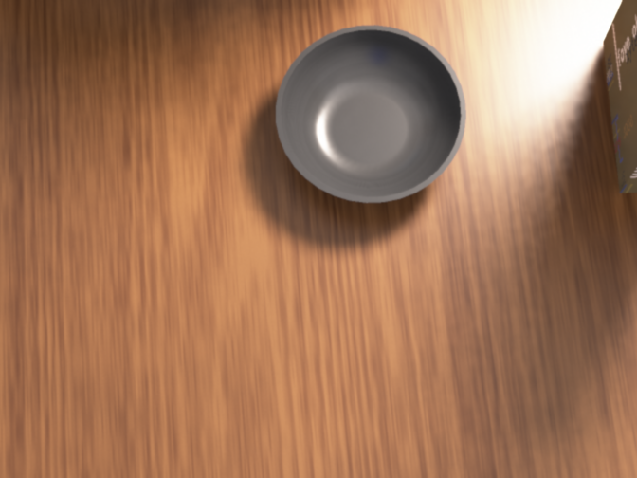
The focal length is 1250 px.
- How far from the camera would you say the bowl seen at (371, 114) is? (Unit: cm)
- about 70.8 cm
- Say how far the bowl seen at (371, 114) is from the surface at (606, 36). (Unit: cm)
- about 14.2 cm
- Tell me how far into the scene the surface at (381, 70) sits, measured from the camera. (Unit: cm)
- about 71.1 cm
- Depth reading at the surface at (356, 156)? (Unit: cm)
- about 70.1 cm
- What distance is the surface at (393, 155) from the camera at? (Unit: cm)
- about 70.1 cm
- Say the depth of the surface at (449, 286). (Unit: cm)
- about 68.3 cm
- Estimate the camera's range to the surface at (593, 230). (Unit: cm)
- about 69.0 cm
